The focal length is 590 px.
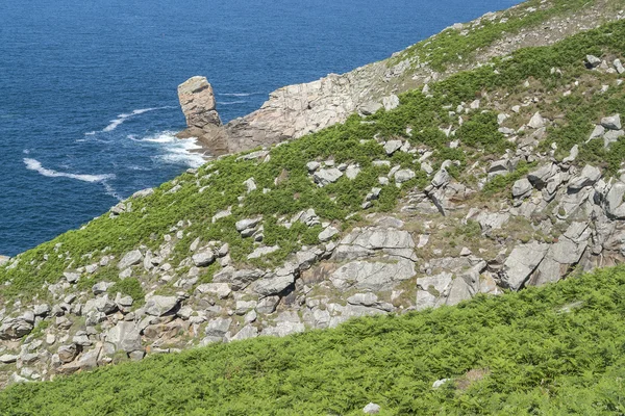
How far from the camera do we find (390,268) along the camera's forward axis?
2602cm

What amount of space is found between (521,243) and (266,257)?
1169cm

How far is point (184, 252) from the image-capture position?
1198 inches

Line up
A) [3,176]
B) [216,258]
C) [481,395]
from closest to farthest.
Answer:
[481,395] → [216,258] → [3,176]

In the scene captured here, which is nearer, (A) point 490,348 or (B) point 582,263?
(A) point 490,348

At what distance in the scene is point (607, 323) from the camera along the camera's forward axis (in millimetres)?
17203

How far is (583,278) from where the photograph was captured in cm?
2134

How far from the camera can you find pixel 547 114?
100 ft

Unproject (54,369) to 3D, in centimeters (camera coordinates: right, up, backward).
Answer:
(-1167, -733, -2652)

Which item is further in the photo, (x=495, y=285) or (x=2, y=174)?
(x=2, y=174)

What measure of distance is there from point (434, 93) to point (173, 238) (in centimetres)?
1713

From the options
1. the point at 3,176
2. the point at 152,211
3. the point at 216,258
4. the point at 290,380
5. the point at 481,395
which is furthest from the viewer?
the point at 3,176

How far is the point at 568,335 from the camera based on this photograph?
17.0 meters

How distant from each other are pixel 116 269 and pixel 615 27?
102 feet

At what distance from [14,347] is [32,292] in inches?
153

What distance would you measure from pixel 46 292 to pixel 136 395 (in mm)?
13927

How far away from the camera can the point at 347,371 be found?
18234 millimetres

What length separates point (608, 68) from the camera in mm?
31672

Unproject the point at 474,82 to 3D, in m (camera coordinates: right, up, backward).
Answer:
(9.28, 7.19, -33.56)

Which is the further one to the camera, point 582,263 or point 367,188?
point 367,188

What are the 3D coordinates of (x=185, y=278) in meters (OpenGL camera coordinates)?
(-6.22, -3.46, -28.81)

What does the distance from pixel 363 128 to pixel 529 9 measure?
96.8ft

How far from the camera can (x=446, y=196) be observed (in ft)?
94.4
